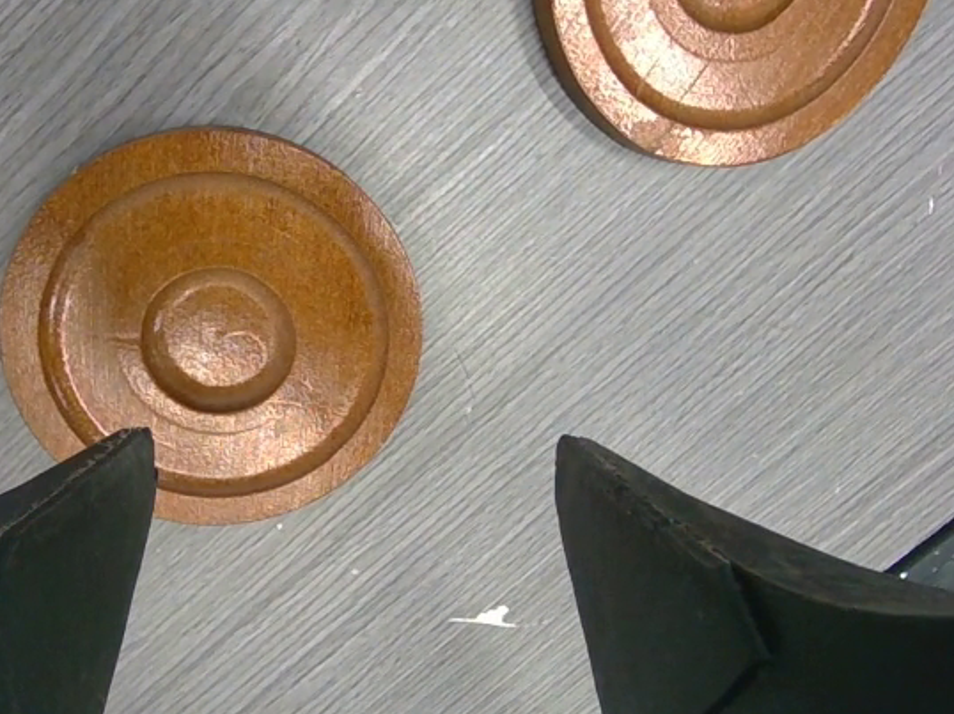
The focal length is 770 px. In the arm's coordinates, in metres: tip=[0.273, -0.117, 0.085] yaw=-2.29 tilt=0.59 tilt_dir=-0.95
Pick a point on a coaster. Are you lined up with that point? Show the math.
Coaster: at (211, 316)
Going straight down, the gripper lands at: (318, 352)
Error right in the image ≈ -0.028 m
Error up in the image ≈ 0.012 m
Image right, in the arm's axes = (cos(yaw), sin(yaw)) = (cos(-2.29), sin(-2.29)) = (-0.659, -0.752)
Image up, in the arm's axes = (-sin(yaw), cos(yaw)) = (0.752, -0.659)
Move = error right × image right + error up × image up = -0.028 × (-0.659, -0.752) + 0.012 × (0.752, -0.659) = (0.027, 0.013) m
Goal = tip + move = (0.273, -0.117) + (0.027, 0.013) = (0.300, -0.104) m
Length of the move = √(0.027² + 0.013²) = 0.030 m
Lined up (within 0.02 m)? 0.030 ≥ 0.02, so no
